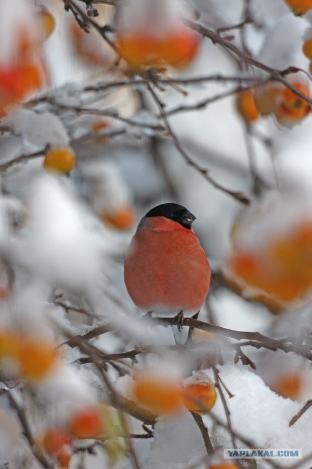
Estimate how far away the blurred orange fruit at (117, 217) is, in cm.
613.3
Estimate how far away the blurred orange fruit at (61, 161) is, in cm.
590.6
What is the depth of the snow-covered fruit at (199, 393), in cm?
587.6
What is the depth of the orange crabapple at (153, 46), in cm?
589.3
